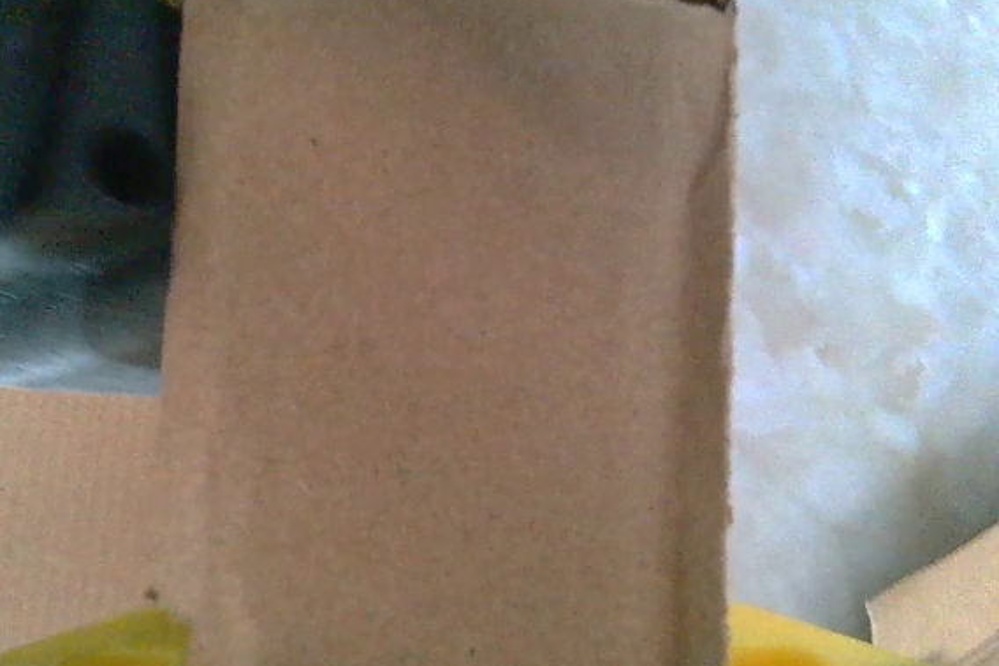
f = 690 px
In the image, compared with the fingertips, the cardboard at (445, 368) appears higher.
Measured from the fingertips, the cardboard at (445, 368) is 53 millimetres away.
